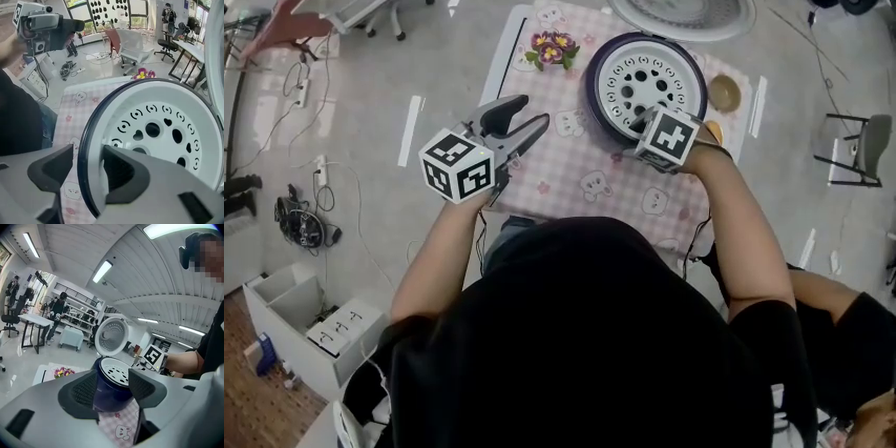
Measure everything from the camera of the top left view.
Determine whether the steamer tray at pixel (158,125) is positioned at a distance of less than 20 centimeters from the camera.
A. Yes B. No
A
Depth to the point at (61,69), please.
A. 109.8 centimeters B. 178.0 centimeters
B
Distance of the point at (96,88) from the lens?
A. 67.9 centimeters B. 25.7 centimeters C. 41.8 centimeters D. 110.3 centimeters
C
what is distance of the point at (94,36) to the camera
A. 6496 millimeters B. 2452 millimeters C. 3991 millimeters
B
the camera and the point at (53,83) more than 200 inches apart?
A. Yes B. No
B
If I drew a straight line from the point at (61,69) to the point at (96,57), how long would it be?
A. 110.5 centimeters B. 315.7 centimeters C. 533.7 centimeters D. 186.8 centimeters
A
